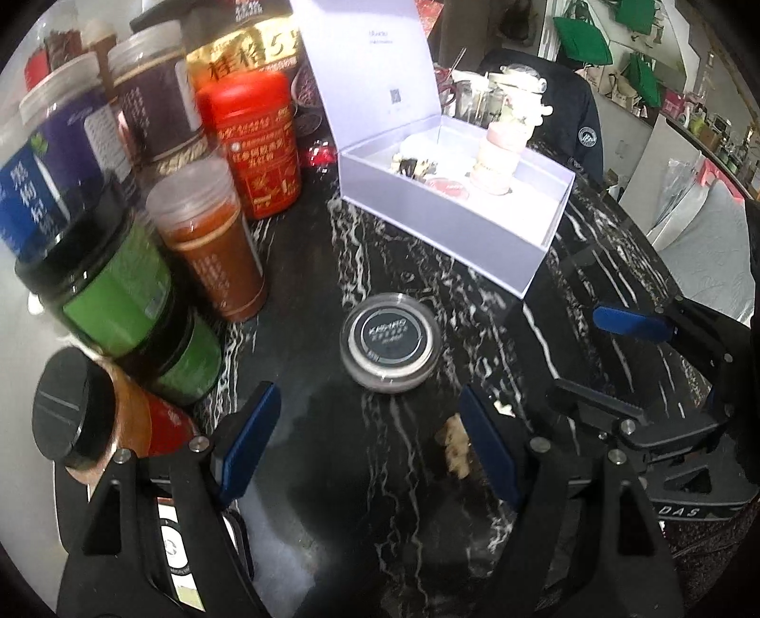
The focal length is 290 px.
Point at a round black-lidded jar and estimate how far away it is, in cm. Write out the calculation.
Position in the image: (390, 341)
Edge pixels: (339, 343), (441, 343)
Apparent size = 441 - 339 = 102 px
Physical size ≈ 6.7 cm
Distance = focal length × physical size / apparent size = 290 × 6.7 / 102 = 19.0 cm
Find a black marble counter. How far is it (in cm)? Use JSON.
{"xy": [333, 499], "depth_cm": 15.2}
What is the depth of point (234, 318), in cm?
21.5
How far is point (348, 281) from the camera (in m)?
0.251
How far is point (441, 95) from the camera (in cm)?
40.3
